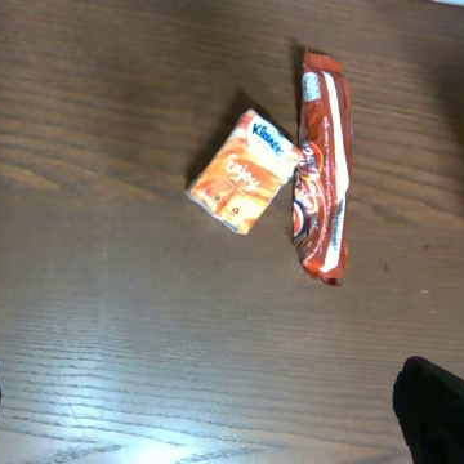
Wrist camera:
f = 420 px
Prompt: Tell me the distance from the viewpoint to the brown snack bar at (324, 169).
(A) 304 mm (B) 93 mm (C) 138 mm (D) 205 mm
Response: (A)

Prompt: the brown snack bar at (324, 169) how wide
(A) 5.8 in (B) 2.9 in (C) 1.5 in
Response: (C)

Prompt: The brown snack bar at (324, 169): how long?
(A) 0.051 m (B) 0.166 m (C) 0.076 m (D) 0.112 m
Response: (B)

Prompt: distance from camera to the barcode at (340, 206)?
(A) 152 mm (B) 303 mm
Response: (B)

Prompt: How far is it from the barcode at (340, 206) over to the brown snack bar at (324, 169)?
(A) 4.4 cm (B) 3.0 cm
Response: (B)

